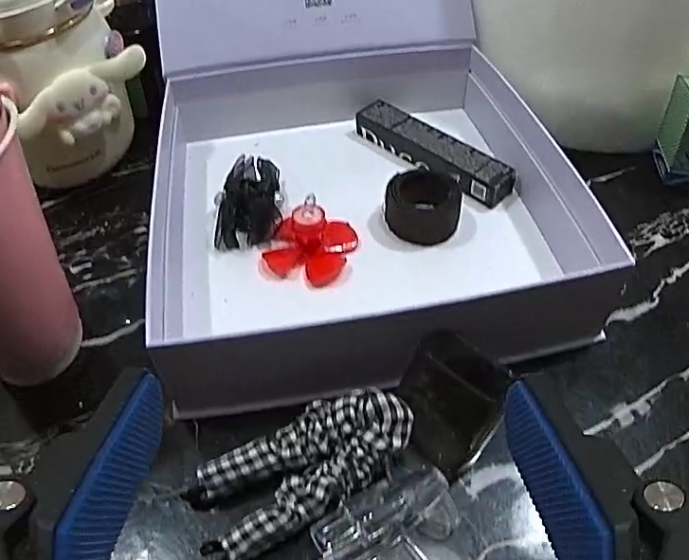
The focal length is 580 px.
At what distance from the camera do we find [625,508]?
74 mm

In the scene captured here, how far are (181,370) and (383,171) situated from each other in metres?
0.202

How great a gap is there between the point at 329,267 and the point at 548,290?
12.0 cm

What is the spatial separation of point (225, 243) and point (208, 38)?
0.147 metres

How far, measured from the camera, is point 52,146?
329mm

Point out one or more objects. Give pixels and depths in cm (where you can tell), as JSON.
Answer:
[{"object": "black ring", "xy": [425, 219]}, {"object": "clear clip", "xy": [389, 539]}, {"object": "long black case", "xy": [435, 152], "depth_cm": 36.1}, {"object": "checkered bow clip", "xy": [307, 460], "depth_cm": 23.2}, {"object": "white kettle", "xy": [47, 38], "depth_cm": 29.1}, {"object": "open lavender box", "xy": [559, 190], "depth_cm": 30.9}]

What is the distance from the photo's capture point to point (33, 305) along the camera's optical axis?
0.791 feet

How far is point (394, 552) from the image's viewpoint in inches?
8.80

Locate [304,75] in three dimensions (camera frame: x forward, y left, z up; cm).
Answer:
(38.3, 2.7, 14.1)

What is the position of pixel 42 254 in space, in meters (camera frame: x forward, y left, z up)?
(0.240, 0.138, 0.009)

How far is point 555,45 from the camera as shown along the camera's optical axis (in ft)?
1.168

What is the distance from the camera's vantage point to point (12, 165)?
20.3cm

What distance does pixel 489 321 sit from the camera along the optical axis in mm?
254

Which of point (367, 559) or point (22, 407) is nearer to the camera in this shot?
point (367, 559)

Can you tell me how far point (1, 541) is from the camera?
0.064 metres

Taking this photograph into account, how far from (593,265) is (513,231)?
68 millimetres

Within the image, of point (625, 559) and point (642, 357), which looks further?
point (642, 357)

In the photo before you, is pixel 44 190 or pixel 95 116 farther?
pixel 44 190
